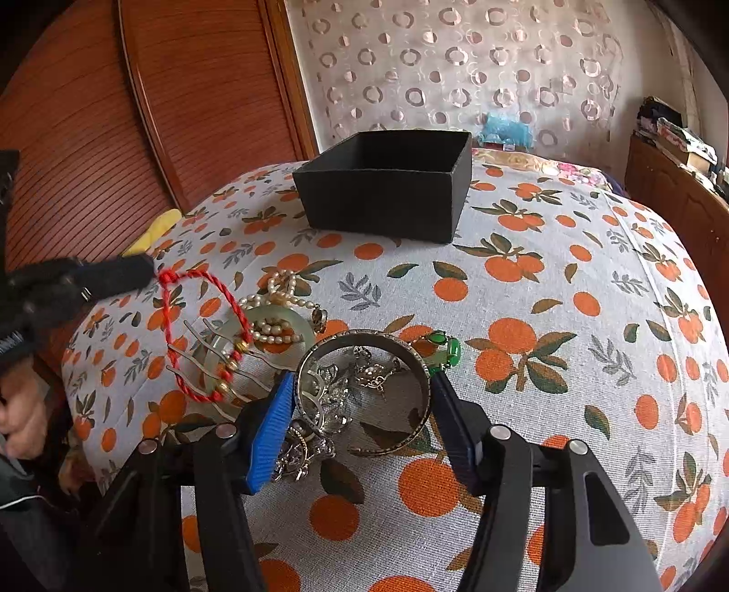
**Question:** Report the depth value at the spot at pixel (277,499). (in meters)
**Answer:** 0.099 m from the camera.

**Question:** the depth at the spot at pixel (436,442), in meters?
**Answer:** Looks like 0.108 m.

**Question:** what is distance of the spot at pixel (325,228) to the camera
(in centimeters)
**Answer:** It's about 23.7 cm away.

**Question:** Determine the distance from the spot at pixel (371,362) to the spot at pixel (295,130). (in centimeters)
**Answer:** The distance is about 140.7 cm.

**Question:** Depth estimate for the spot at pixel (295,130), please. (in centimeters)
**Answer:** Estimated at 116.6 cm.

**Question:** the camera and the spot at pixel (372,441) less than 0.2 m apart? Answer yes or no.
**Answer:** Yes

